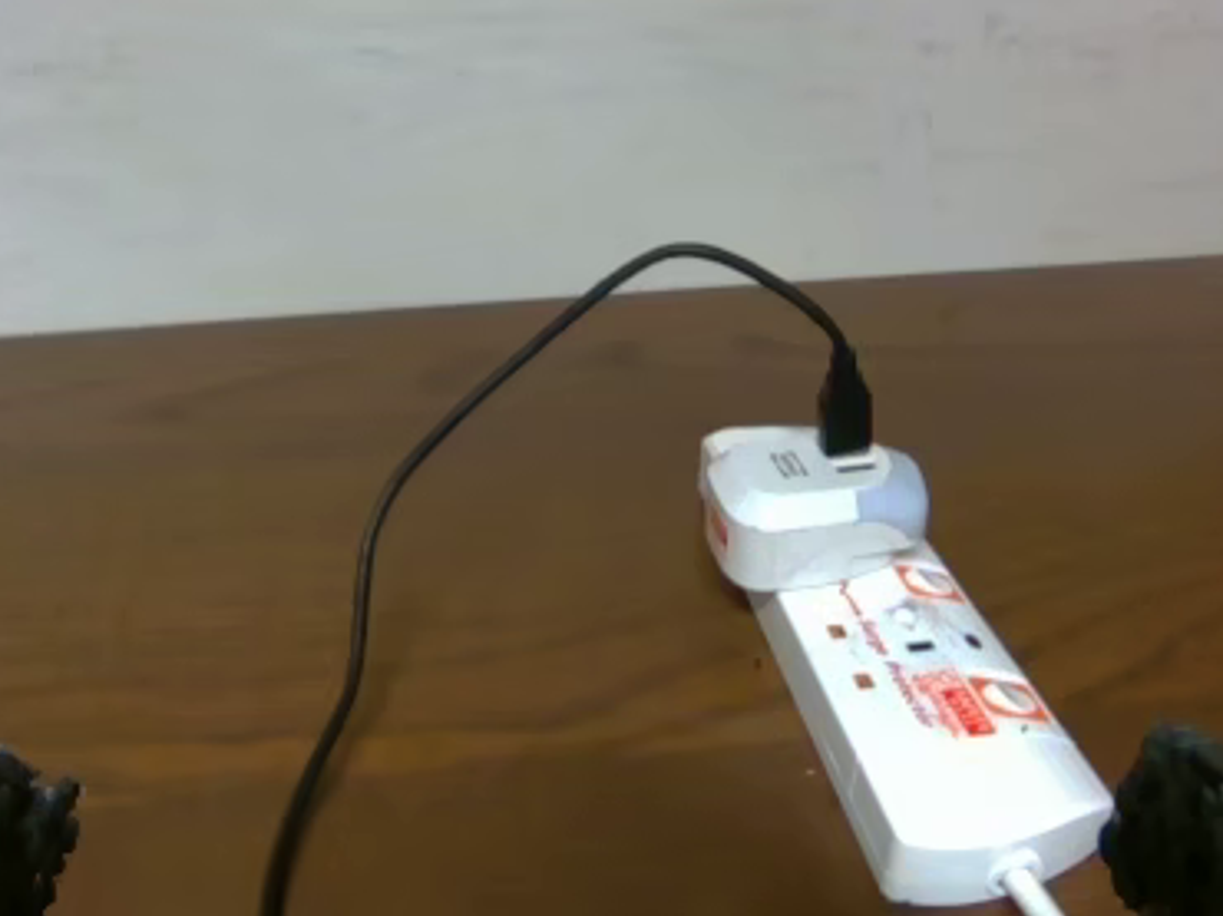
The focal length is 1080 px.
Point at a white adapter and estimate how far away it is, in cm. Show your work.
Position in the image: (814, 514)
Endpoints: (705, 509), (927, 509)
Size in the image = 927 - 705 = 222 px
True size ~ 7.0 cm
Depth = focal length * true size / size in the image = 1080 * 7.0 / 222 = 34.1 cm
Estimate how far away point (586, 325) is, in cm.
59.5
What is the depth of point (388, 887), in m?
0.285
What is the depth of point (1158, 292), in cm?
61.2
